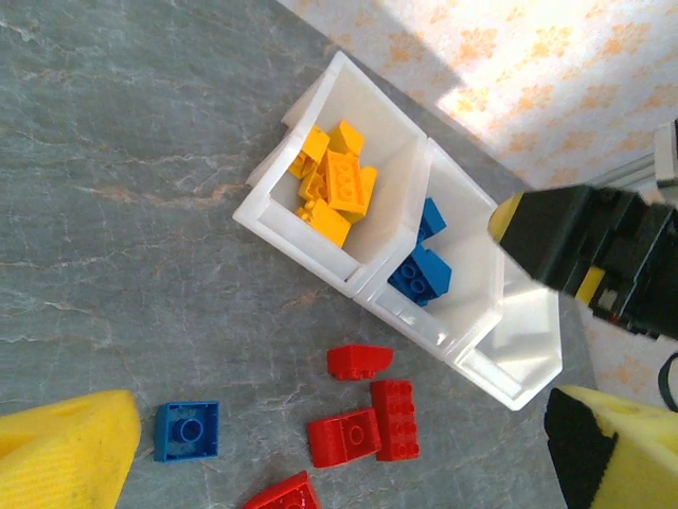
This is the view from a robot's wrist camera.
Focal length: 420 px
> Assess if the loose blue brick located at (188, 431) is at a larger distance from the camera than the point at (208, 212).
Nope.
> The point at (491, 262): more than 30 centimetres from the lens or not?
Yep.
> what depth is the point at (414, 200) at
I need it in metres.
Around 0.365 metres.
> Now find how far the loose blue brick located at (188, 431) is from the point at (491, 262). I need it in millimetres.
Around 313 millimetres.
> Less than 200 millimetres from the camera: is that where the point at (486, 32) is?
Nope.
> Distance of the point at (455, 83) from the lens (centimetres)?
Around 60.6 centimetres.
